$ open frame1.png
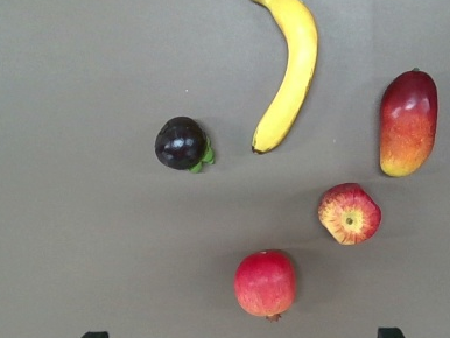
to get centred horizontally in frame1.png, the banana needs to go left.
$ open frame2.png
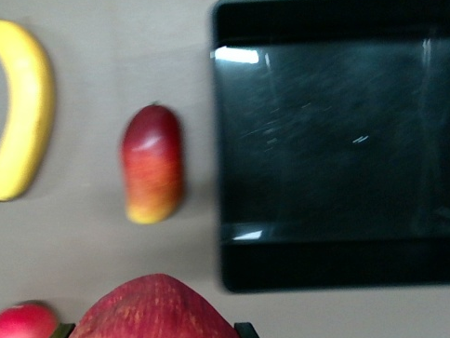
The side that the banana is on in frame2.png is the left.
